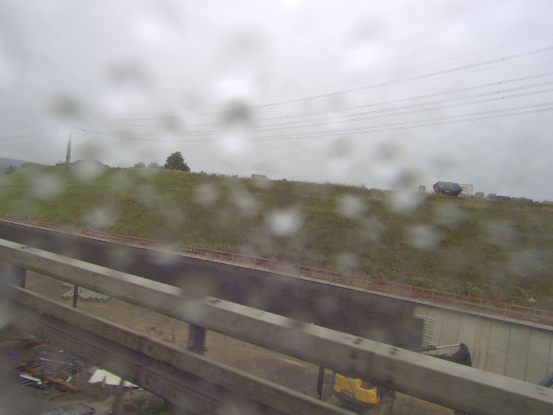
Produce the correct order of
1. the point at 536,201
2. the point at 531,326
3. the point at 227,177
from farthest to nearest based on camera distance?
1. the point at 227,177
2. the point at 536,201
3. the point at 531,326

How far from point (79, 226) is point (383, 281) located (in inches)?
2374

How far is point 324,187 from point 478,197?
72.5ft

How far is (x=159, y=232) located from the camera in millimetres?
59506

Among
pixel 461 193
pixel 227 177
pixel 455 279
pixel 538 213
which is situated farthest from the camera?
pixel 227 177

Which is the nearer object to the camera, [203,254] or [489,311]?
[489,311]

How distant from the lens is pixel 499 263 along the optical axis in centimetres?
3900

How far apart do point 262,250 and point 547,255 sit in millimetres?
29646

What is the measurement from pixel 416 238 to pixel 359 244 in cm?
627

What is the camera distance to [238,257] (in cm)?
4856

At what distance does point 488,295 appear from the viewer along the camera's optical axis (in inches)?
1403

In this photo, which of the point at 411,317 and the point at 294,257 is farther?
the point at 294,257

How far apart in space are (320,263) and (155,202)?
39823mm

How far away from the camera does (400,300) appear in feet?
117

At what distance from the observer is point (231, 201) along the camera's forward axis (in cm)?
6310

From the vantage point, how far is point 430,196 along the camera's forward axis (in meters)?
54.5

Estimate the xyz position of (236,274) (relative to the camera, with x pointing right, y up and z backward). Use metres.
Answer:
(-4.92, -7.80, -44.90)

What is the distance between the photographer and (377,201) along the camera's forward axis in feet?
174

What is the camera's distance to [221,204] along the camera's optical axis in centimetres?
6326

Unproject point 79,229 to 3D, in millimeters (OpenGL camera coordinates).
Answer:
(-38813, -4060, -70919)

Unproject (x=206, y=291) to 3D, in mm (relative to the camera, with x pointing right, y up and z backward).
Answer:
(-8891, -10165, -46551)

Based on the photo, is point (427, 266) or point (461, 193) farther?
point (461, 193)

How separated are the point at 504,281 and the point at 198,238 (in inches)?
1479
